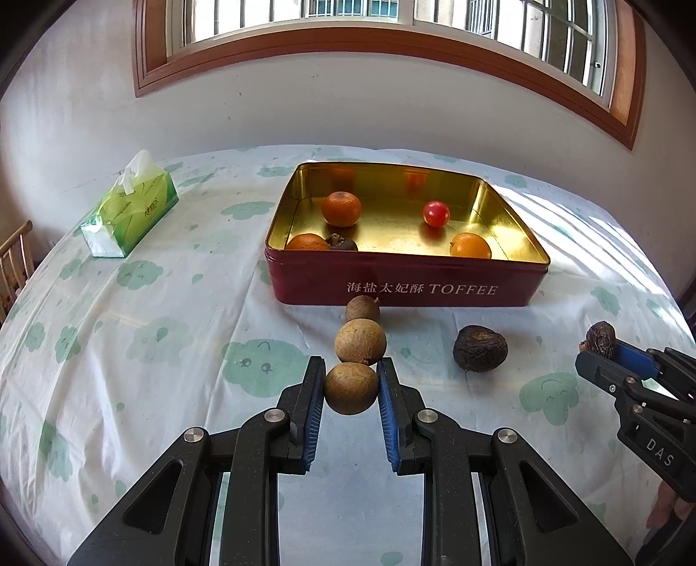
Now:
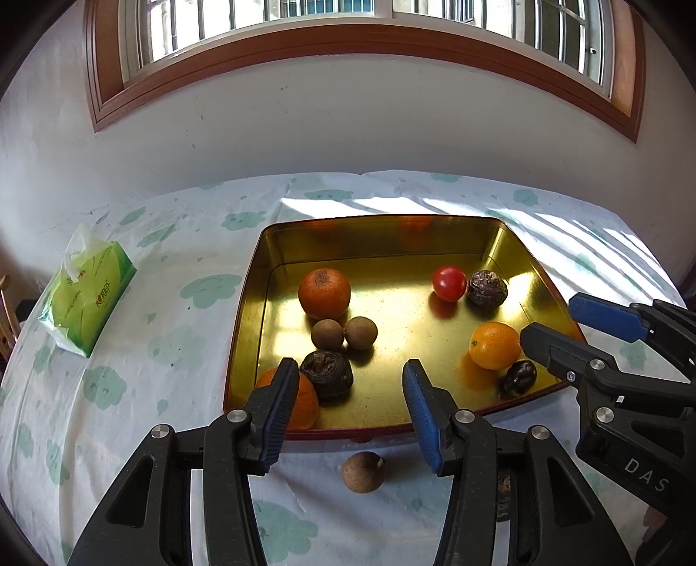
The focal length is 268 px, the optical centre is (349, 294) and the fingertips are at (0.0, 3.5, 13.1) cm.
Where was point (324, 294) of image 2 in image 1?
[342, 204]
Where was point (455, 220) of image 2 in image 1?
[446, 175]
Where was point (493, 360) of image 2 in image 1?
[466, 254]
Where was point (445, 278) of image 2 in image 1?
[432, 209]
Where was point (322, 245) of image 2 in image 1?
[341, 185]
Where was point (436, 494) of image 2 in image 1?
[421, 347]
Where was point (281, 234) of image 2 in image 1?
[311, 172]
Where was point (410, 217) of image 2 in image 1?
[411, 168]
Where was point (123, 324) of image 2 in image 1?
[165, 232]
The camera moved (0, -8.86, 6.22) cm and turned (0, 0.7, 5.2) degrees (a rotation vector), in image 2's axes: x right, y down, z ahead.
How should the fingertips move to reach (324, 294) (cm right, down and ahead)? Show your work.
Same point in image 1: (342, 204)
Lens distortion: small
Without the rotation = (342, 204) rotated by (0, -0.7, -5.2) degrees = (331, 205)
Disparity in y = 205 - 294 = -89 px
Pixels from centre = 205 - 294 = -89 px
Depth = (focal length * move down - pixels from centre * move ahead) / disparity = (268 * (-8.86) - (-89) * 6.22) / (-89) = (-2374.48 - (-553.58)) / (-89) = -1820.9 / (-89) = 20.5 cm
Right of the camera = (x - centre x) * depth / focal length = (324 - 349) * 20.5 / 268 = -1.9 cm
Down from the camera = (y - centre y) * depth / focal length = (294 - 294) * 20.5 / 268 = 0.0 cm
From the fingertips = (right, down, depth) - fingertips = (-1.9, 0.0, 20.5) - (0.0, 3.5, 13.1) = (-1.9, -3.5, 7.4) cm
Between the fingers? no
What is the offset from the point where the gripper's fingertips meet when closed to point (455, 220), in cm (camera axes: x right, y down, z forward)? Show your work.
Same point in image 1: (446, 175)
Lens distortion: too large to triangulate
Depth by eye: about 23.8 cm
Right of the camera: about 10.3 cm
Down from the camera: about -7.2 cm
From the fingertips = (right, down, depth) - fingertips = (10.3, -7.2, 23.8) - (0.0, 3.5, 13.1) = (10.3, -10.7, 10.7) cm
Between the fingers? no
